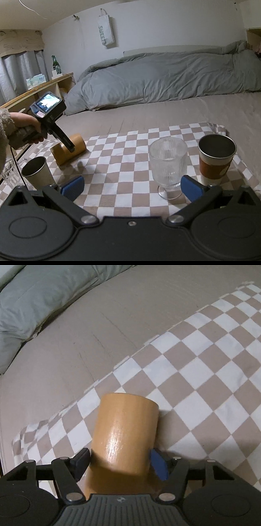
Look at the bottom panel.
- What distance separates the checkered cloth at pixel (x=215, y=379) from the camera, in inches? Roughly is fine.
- 8 inches
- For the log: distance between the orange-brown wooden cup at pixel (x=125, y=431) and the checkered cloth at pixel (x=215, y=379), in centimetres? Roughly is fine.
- 15 centimetres
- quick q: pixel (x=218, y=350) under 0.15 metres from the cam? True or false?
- false
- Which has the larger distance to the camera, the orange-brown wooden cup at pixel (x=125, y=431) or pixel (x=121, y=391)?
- pixel (x=121, y=391)
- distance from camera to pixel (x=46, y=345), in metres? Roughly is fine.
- 0.51 metres
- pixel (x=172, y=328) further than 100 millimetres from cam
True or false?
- true
